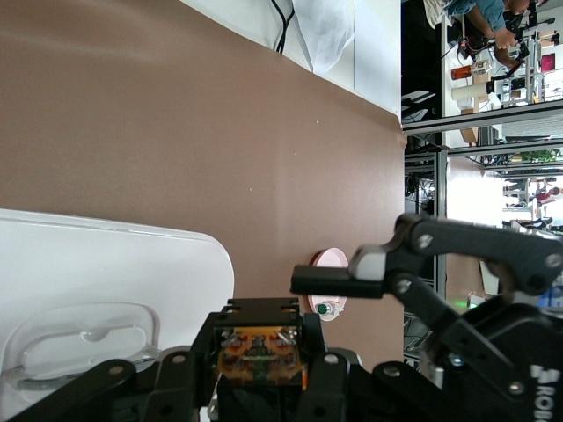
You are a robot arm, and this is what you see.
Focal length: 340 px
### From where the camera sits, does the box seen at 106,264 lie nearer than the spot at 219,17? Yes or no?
Yes

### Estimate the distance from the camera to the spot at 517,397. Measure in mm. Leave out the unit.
126

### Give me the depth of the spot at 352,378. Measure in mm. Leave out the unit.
113

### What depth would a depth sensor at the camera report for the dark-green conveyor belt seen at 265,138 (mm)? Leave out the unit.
Not visible

